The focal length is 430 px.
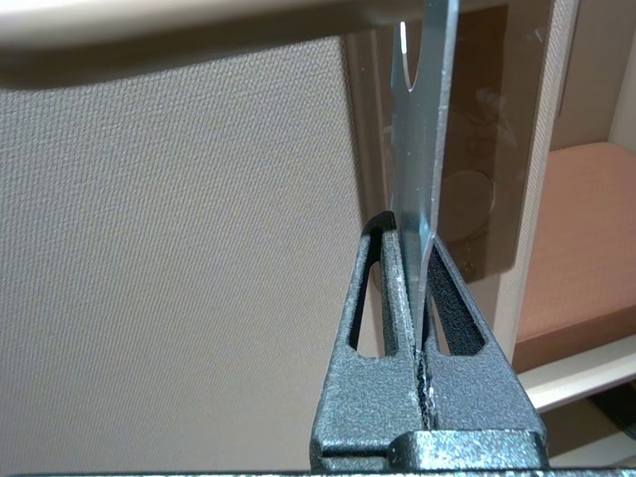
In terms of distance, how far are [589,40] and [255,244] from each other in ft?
3.03

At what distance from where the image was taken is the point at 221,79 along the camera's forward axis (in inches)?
6.33

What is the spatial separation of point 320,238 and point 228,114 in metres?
0.07

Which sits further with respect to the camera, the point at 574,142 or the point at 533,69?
the point at 574,142

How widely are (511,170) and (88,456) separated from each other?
275mm

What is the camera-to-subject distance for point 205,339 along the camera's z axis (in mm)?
227

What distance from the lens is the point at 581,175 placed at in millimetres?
843

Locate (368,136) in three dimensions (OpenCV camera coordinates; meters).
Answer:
(0.021, -0.041, 0.173)

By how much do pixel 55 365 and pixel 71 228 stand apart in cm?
7.7

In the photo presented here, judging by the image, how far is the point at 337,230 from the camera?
0.686 feet

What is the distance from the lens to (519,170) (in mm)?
190

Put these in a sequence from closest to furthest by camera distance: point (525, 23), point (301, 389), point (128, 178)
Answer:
point (525, 23) → point (128, 178) → point (301, 389)

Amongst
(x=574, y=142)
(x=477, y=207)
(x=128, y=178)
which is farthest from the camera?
(x=574, y=142)

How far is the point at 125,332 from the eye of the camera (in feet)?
0.70

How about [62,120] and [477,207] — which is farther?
[477,207]

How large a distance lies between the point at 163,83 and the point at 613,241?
0.77 metres

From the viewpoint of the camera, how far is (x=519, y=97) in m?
0.17

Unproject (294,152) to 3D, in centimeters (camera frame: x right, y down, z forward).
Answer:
(-0.9, -3.6, 18.2)

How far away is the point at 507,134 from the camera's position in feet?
0.58

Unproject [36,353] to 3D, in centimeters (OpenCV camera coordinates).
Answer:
(-12.7, 5.2, 20.6)

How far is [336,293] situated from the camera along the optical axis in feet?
0.76

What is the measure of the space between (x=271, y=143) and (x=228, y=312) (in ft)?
0.30

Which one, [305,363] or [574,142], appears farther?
[574,142]
